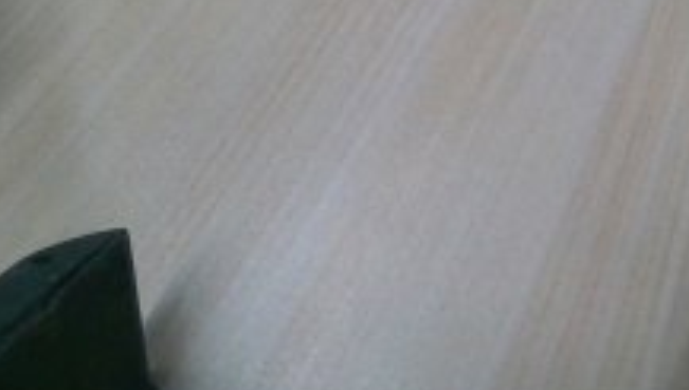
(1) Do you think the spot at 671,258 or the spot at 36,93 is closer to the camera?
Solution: spot at 671,258
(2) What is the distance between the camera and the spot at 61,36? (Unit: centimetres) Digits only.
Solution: 13.1
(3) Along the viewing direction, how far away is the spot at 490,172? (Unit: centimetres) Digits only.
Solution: 11.1
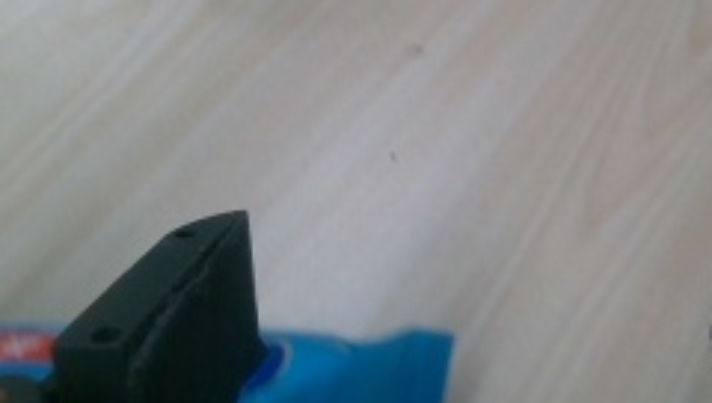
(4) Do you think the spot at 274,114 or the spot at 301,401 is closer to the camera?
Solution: spot at 301,401
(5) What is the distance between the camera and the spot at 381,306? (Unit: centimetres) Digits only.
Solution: 18.2
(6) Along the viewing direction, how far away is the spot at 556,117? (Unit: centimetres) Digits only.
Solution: 20.7
